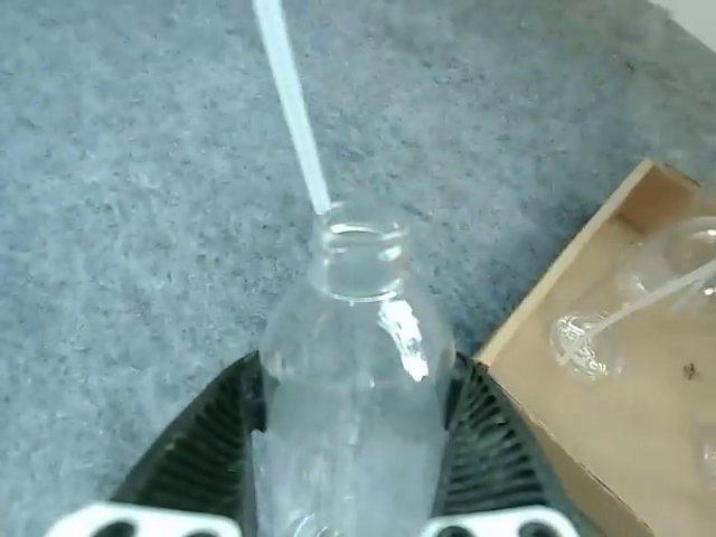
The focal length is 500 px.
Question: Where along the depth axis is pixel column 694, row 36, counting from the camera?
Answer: 37.5 cm

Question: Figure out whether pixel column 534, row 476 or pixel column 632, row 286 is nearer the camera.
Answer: pixel column 534, row 476

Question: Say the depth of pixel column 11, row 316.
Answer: 21.2 cm

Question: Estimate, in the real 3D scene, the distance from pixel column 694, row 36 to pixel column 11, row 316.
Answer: 46.6 cm

